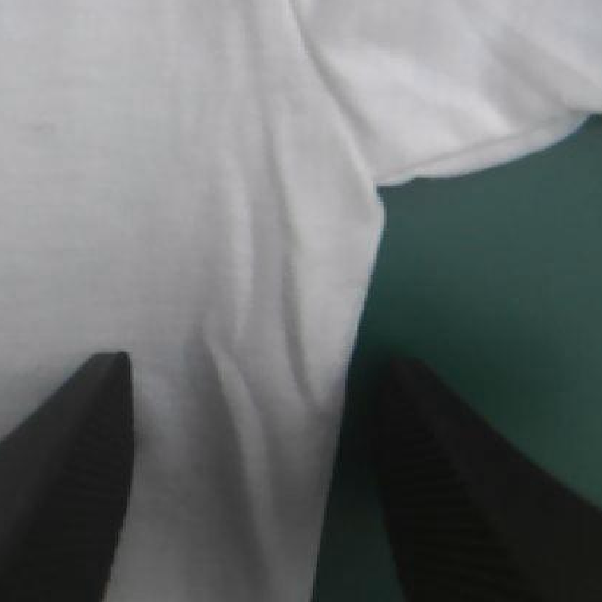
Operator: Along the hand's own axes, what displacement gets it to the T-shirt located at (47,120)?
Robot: Left by 3.5 cm, up by 4.6 cm, forward by 1.5 cm.
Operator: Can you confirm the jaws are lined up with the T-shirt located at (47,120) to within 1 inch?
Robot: No.
